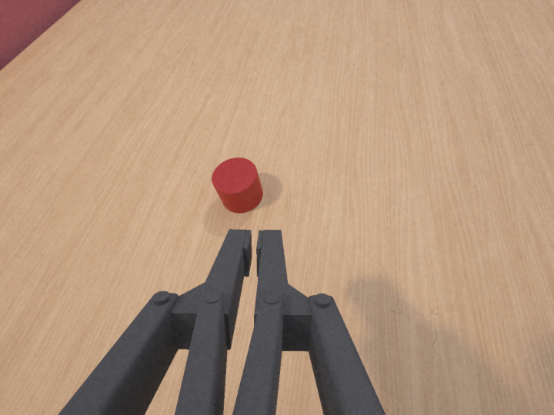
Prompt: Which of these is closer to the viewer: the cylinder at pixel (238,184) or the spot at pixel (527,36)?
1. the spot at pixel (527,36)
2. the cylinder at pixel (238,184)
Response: 2

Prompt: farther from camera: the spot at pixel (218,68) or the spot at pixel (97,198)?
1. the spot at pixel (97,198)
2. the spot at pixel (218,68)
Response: 2

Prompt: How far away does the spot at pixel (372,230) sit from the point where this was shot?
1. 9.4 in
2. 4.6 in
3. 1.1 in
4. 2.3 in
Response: 1

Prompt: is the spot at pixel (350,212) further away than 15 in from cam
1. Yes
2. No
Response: 2

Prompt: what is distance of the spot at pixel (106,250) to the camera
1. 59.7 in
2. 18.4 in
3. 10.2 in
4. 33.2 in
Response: 3

